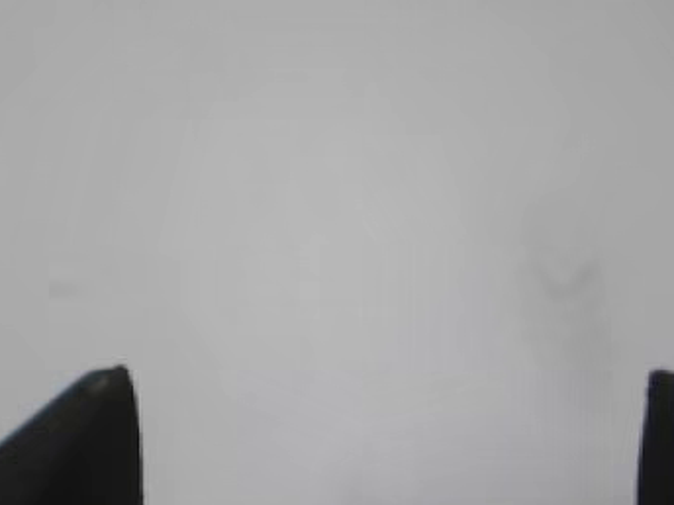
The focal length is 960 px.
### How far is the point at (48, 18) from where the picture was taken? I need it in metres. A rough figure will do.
Approx. 0.36 metres.

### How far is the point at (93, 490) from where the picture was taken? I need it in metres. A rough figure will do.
Approx. 0.11 metres.

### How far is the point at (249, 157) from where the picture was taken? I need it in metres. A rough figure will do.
Approx. 0.34 metres.

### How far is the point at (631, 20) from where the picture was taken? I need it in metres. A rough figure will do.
Approx. 0.34 metres.

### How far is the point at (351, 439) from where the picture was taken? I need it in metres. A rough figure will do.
Approx. 0.31 metres.

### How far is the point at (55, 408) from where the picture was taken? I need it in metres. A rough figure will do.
Approx. 0.11 metres.

